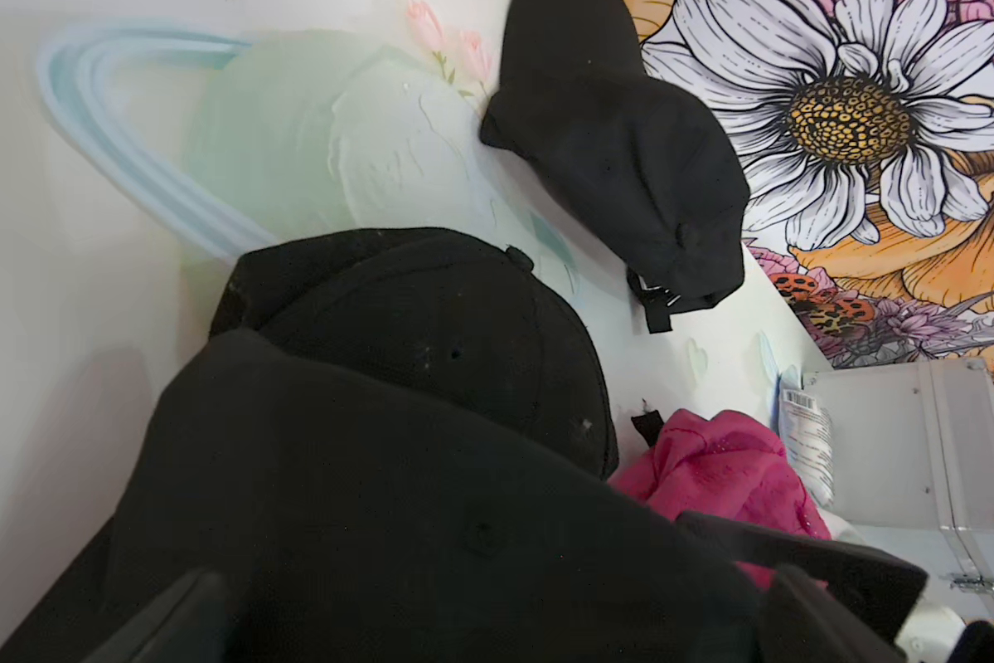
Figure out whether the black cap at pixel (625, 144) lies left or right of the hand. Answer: right
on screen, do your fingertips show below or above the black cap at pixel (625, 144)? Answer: below
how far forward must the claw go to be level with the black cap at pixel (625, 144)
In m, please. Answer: 0.243 meters
